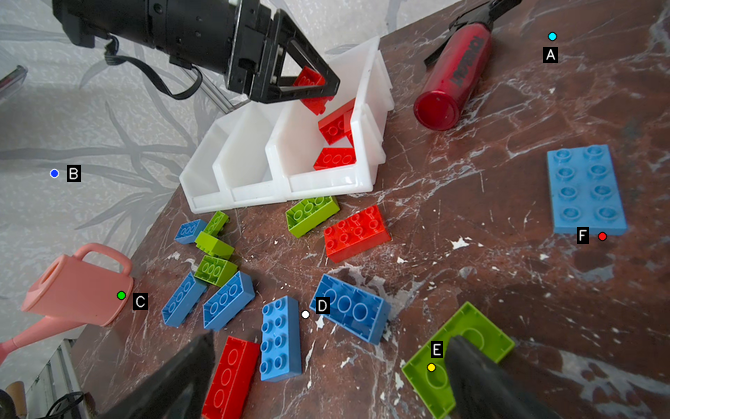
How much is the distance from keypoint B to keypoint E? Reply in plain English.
The estimated distance from keypoint E to keypoint B is 80.4 centimetres.
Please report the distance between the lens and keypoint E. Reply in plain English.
Keypoint E is at a depth of 15.7 centimetres.
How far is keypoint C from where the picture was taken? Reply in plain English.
The scene depth at keypoint C is 47.0 centimetres.
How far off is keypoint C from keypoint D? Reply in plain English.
distance from keypoint D to keypoint C is roughly 45.2 centimetres
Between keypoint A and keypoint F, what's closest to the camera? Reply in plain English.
Between keypoint A and keypoint F, the one closer to the camera is keypoint F.
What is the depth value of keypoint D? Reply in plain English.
The distance from the camera to keypoint D is 24.2 centimetres.
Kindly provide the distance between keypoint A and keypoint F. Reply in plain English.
From keypoint A to keypoint F it is 21.9 centimetres.
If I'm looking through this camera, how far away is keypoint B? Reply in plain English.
From the lens, keypoint B is about 53.6 centimetres away.
